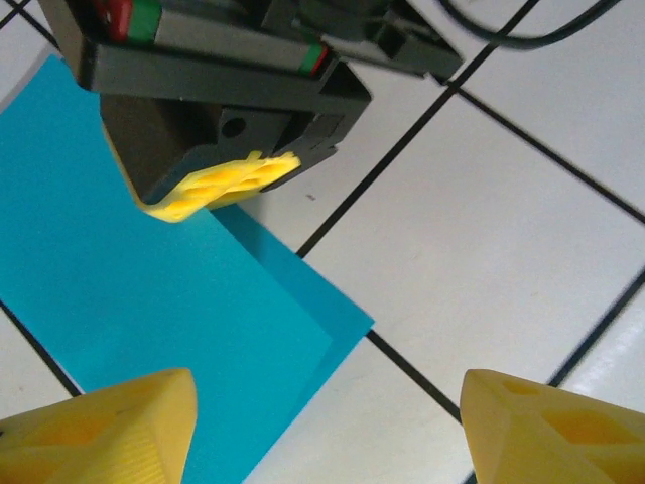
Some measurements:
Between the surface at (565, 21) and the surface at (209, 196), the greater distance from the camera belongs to the surface at (565, 21).
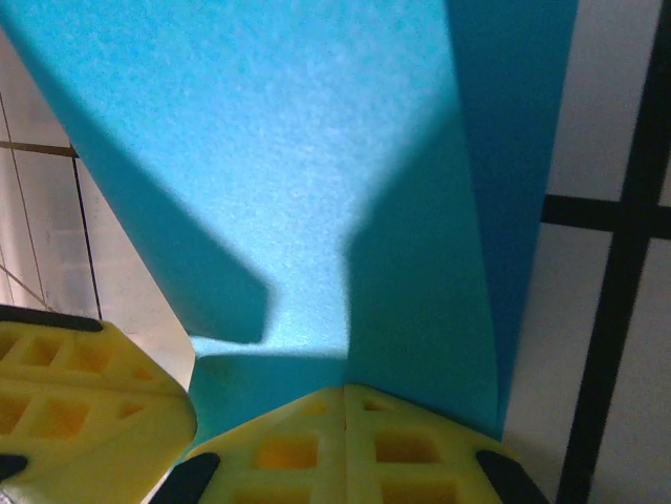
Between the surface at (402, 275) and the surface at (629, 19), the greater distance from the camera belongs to the surface at (402, 275).
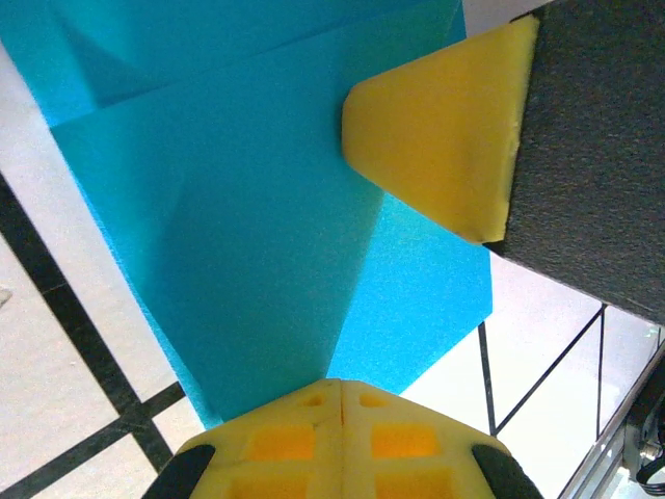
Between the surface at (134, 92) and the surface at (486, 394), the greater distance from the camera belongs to the surface at (486, 394).
